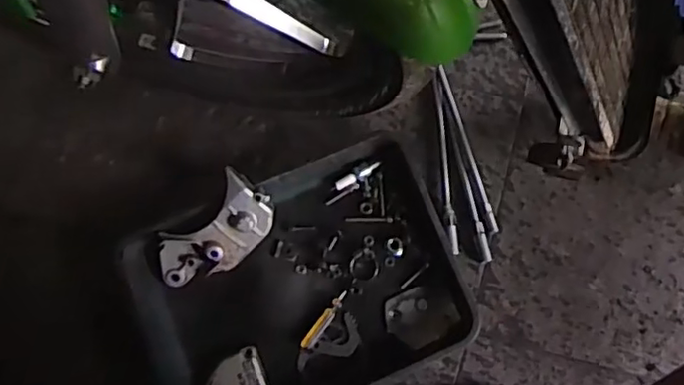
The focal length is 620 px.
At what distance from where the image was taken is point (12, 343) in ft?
2.706

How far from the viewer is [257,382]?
28.69 inches

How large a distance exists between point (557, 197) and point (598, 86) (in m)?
0.536

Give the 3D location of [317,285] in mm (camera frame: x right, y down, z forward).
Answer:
(-25, 111, 759)

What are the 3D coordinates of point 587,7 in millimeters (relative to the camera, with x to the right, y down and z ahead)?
(83, -62, 200)

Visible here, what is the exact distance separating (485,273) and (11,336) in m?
0.576

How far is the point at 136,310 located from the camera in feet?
2.516

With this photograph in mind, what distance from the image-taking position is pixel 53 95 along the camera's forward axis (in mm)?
844

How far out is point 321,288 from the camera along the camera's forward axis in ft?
2.486

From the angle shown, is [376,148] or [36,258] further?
[36,258]

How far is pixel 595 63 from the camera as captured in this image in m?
0.218

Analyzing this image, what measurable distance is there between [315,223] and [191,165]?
18.8 cm

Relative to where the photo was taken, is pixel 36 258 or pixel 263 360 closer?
pixel 263 360

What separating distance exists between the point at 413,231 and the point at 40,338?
488 mm

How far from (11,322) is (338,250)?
403 millimetres

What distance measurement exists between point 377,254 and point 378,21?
0.341 m

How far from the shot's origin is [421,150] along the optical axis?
30.55 inches

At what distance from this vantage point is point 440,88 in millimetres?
768

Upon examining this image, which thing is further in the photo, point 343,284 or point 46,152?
point 46,152

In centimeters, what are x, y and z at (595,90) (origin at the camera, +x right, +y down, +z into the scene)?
(9.7, -3.9, 22.7)

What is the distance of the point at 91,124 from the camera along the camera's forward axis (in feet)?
2.775
